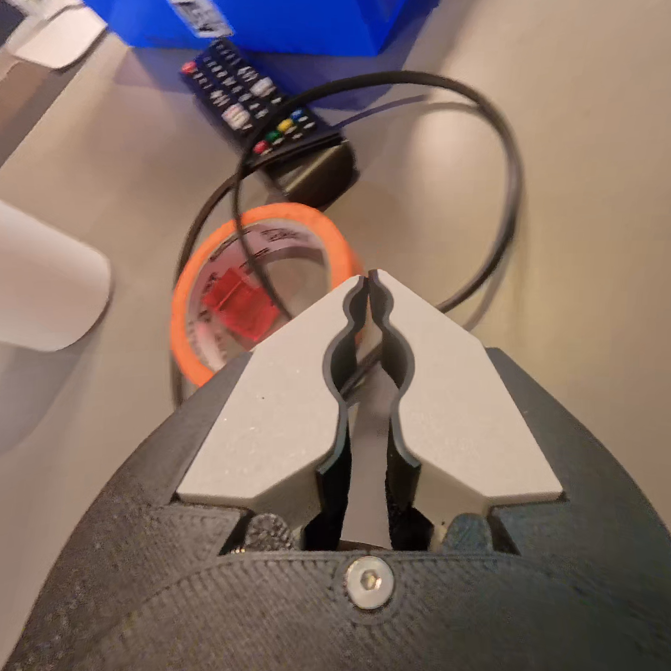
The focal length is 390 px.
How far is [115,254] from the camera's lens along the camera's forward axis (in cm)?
27.9

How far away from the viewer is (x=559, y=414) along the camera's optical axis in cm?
7.5

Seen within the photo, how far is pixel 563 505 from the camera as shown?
6.1 centimetres

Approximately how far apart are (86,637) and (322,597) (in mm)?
29

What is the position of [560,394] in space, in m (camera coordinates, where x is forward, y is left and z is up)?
(0.146, -0.088, -0.023)

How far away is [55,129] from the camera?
1.201 ft

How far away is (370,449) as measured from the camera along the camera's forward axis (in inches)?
6.71

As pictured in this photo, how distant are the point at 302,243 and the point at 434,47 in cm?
14.4

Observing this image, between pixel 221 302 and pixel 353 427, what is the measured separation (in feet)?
0.291

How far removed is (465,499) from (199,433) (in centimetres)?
5.0

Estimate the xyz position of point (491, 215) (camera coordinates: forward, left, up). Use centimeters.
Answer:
(17.8, -7.4, 5.7)

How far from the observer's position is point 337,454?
0.073 m

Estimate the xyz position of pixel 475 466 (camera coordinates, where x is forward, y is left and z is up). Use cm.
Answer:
(6.8, -2.5, -2.3)

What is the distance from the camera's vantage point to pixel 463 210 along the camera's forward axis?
7.27 inches

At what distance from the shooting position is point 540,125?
18.0cm

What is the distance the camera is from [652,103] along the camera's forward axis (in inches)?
6.33

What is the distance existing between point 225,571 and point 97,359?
0.238 m
